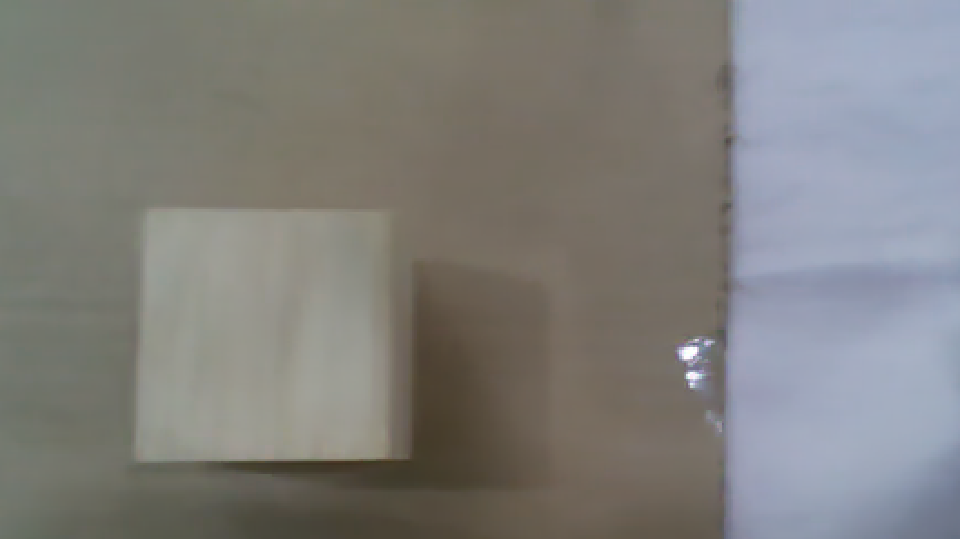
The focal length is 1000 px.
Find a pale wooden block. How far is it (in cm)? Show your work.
Location: (277, 288)
Edge pixels: (272, 212), (272, 459)
Apparent size = 459 - 212 = 247 px
True size ~ 6.0 cm
Depth = focal length * true size / apparent size = 1000 * 6.0 / 247 = 24.3 cm
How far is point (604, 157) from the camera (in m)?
0.311
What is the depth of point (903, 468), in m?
0.308
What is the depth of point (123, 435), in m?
0.298
